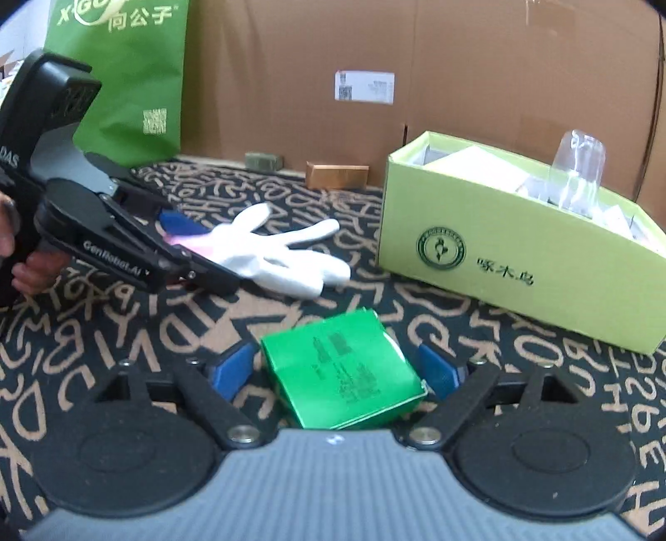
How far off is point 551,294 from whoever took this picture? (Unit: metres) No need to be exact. 0.18 metres
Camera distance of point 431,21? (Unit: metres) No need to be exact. 0.26 metres
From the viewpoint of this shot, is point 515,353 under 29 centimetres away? Yep
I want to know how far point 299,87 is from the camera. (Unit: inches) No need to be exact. 15 inches
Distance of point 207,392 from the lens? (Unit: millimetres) 70 millimetres
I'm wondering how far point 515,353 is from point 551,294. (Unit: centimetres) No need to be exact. 5 centimetres
